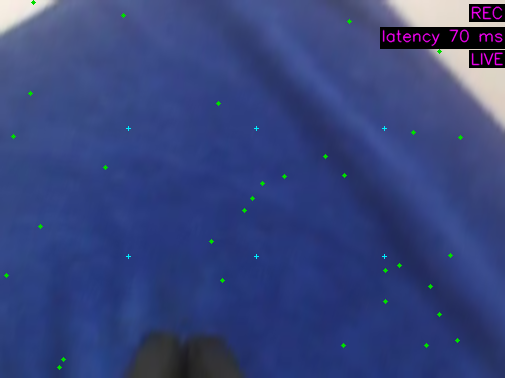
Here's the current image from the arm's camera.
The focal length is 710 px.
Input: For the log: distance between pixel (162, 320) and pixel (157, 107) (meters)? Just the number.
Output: 0.098
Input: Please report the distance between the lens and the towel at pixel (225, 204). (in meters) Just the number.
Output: 0.305
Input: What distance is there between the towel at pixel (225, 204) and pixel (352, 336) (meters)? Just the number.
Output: 0.075
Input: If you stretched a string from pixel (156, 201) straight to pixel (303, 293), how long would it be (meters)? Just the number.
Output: 0.074
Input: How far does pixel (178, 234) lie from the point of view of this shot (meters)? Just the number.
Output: 0.300
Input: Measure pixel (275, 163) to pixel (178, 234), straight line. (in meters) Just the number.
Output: 0.053
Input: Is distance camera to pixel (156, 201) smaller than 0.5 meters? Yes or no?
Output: yes
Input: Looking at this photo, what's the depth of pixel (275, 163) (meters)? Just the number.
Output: 0.312
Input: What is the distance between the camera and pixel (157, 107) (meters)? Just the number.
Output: 0.323
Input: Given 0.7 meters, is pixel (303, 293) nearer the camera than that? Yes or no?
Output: yes
